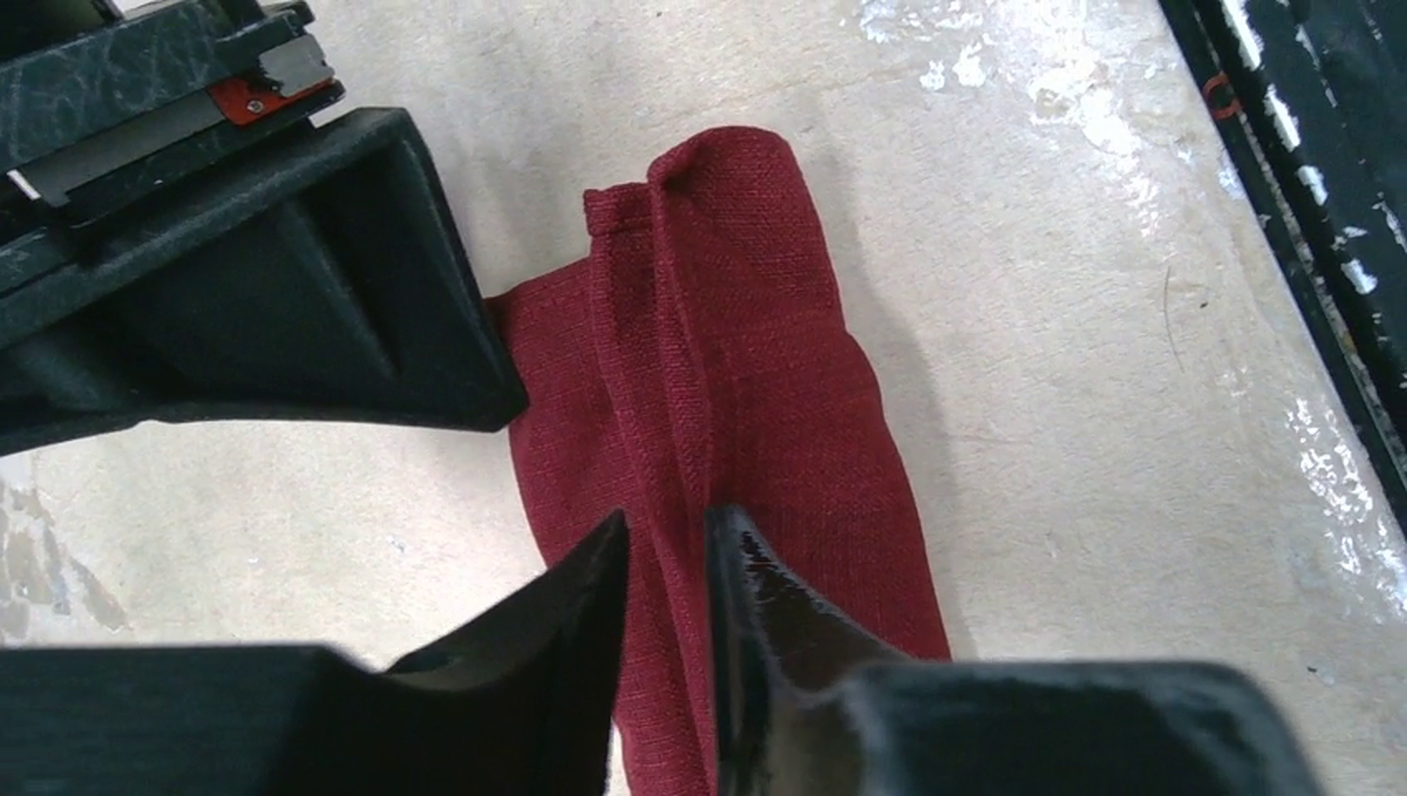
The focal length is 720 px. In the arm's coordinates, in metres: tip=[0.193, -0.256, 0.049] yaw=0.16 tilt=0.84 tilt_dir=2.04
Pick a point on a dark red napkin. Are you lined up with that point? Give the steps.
Dark red napkin: at (691, 360)
Spot straight below the gripper: (699, 513)
Offset right in the picture ~ -0.001 m
Offset up in the picture ~ 0.035 m
Picture right, in the arm's axes = (cos(yaw), sin(yaw)) = (cos(0.16), sin(0.16)) = (0.987, 0.159)
Picture up, in the arm's axes = (-sin(yaw), cos(yaw)) = (-0.159, 0.987)
Move = offset right * picture right + offset up * picture up = -0.001 * (0.987, 0.159) + 0.035 * (-0.159, 0.987) = (-0.007, 0.034) m
Target = tip + move = (0.193, -0.256) + (-0.007, 0.034) = (0.186, -0.222) m
Distance to move = sqrt((-0.007)**2 + 0.034**2) = 0.035 m
Lined up (within 0.02 m)? 0.035 >= 0.02, so no
